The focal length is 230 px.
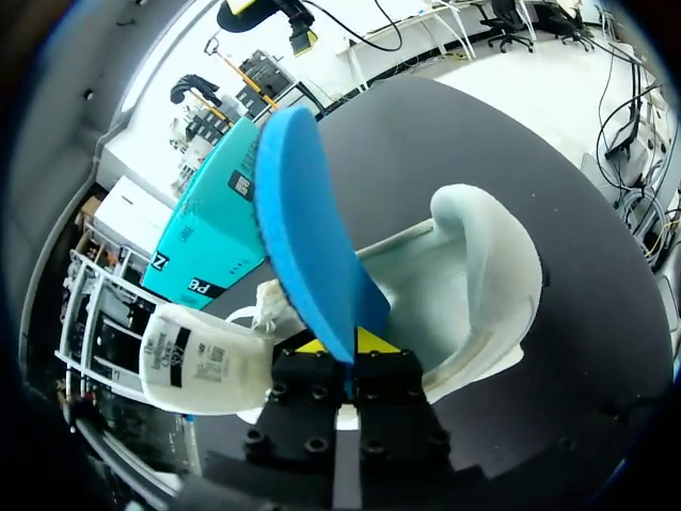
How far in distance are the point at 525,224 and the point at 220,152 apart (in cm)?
45.9

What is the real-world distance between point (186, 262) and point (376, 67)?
3.104 metres

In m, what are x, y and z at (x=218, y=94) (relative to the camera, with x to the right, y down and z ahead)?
(-1.408, -1.813, 1.778)

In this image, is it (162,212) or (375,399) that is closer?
(375,399)

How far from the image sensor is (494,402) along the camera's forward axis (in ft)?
0.330

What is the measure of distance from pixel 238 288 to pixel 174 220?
0.544ft

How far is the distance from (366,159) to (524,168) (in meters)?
0.218

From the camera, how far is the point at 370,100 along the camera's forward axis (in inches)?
16.29

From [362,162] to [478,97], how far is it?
1812mm

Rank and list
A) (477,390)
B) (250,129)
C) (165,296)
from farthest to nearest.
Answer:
(250,129) > (165,296) > (477,390)

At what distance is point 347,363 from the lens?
0.087 m

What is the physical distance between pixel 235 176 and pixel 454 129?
35.8 centimetres

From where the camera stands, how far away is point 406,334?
0.152 meters

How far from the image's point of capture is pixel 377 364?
79 millimetres

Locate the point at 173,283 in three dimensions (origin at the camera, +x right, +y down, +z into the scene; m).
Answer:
(-0.325, 0.056, 0.347)

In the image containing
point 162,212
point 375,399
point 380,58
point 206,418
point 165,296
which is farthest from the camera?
point 162,212

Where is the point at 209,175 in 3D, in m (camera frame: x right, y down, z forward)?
(-0.208, -0.125, 0.297)

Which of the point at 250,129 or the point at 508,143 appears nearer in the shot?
the point at 508,143

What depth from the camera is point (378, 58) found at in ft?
6.546

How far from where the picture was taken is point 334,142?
1.310 feet

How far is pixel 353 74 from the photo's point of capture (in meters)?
2.125

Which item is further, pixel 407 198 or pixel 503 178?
pixel 407 198

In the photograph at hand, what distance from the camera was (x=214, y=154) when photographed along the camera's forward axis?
1.076ft
